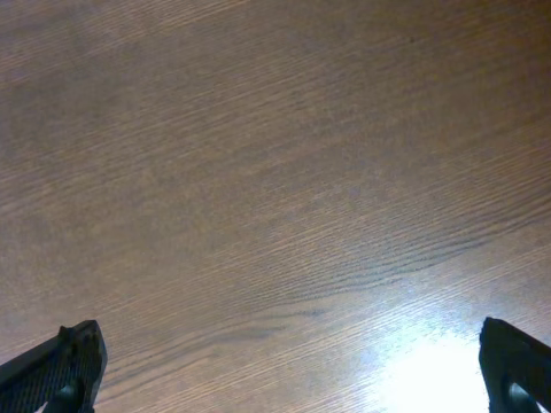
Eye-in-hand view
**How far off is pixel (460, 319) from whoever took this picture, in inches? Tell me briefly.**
12.9 inches.

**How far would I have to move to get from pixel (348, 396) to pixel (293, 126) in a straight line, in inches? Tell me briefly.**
Just about 9.5 inches.

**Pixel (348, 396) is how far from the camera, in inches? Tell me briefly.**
That's 12.7 inches.

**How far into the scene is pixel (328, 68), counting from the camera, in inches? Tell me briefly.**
I'd estimate 12.9 inches.

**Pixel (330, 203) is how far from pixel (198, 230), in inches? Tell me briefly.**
roughly 4.6 inches

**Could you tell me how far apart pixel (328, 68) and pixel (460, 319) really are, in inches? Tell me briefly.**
That's roughly 10.0 inches.

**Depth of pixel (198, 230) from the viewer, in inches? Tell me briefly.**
Pixel (198, 230) sits about 12.6 inches away.

